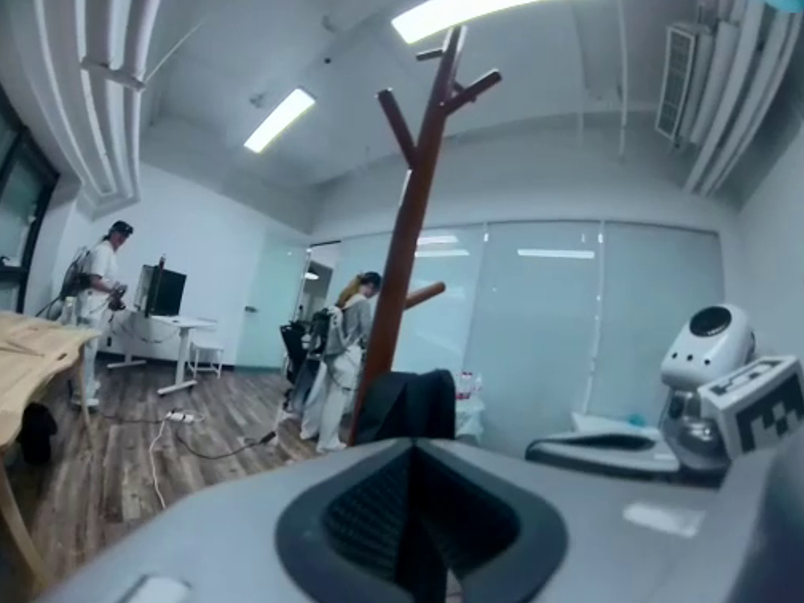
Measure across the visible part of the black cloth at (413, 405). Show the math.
Physical size ≈ 8.4 cm
Edges: (361, 408), (455, 403)
Apparent size = √((455 - 361)² + (408 - 403)²) = 94 px
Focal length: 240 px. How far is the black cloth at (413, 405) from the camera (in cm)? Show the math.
Depth = focal length × physical size / apparent size = 240 × 8.4 / 94 = 21.4 cm
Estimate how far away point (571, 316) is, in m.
1.838
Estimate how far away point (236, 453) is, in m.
1.513
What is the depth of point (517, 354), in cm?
204.0
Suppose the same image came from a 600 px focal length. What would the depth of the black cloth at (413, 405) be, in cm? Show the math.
Depth = focal length × physical size / apparent size = 600 × 8.4 / 94 = 53.6 cm
